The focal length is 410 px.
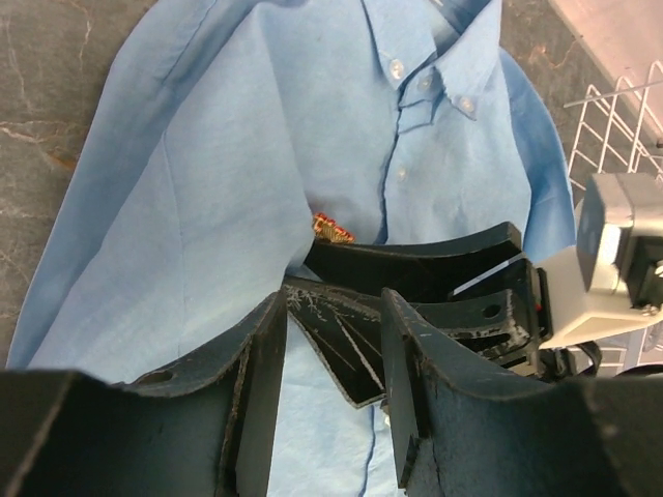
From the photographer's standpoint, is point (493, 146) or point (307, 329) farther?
point (493, 146)

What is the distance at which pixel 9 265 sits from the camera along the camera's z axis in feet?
0.531

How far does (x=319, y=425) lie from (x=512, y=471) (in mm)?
224

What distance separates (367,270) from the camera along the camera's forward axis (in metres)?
0.237

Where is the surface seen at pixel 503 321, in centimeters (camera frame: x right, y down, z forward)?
(6.6, 2.8, 16.0)

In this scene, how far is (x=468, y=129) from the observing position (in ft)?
1.024

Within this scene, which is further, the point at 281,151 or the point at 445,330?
the point at 281,151

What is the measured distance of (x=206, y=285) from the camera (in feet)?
0.649

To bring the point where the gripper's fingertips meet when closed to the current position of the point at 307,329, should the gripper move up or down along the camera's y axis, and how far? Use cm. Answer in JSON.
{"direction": "down", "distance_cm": 2.3}

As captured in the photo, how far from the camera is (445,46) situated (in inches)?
10.96

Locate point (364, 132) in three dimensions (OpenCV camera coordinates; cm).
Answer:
(1.7, -7.5, 25.8)

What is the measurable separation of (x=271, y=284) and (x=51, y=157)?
114mm

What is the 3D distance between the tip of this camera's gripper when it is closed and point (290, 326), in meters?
0.103

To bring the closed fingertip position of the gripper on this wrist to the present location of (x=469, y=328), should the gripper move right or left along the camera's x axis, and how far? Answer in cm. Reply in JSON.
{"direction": "right", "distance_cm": 5.6}

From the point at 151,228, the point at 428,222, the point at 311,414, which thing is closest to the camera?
the point at 151,228

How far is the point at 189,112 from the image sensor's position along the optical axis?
0.603ft

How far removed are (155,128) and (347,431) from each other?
209 millimetres

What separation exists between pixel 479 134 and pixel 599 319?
0.642 ft

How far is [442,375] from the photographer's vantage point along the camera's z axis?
75mm

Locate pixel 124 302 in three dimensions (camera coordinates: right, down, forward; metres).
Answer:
(-0.096, 0.024, 0.182)

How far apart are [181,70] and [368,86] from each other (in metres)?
0.112

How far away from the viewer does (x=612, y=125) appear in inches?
20.23

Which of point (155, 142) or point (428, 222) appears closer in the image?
point (155, 142)

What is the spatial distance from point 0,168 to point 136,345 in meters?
0.091

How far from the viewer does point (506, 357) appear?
0.546 ft

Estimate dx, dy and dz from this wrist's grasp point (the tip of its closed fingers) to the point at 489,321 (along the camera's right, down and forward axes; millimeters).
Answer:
(63, 10, 15)

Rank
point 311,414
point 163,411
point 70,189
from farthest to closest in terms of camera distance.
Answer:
point 311,414 > point 70,189 > point 163,411
